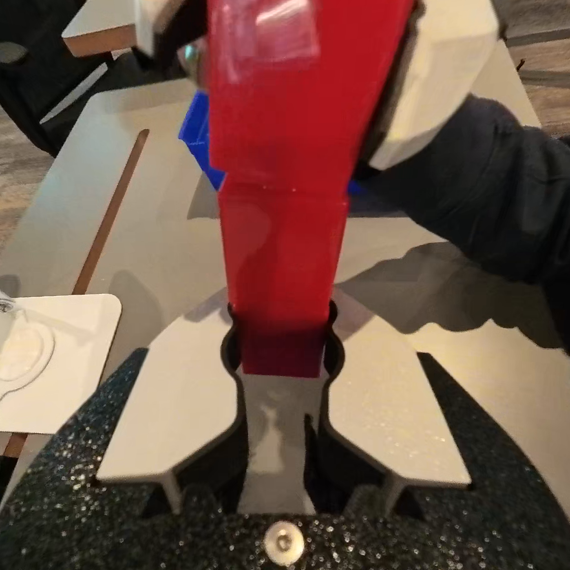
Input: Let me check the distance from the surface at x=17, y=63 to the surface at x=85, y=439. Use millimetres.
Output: 1104 mm
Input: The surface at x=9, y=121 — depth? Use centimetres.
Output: 228.1 cm
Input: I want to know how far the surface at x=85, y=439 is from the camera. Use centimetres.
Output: 6.5 cm
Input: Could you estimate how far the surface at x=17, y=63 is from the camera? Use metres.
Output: 0.821 m
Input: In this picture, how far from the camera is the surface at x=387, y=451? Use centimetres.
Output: 6.4 cm
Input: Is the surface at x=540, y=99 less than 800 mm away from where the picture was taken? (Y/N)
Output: N
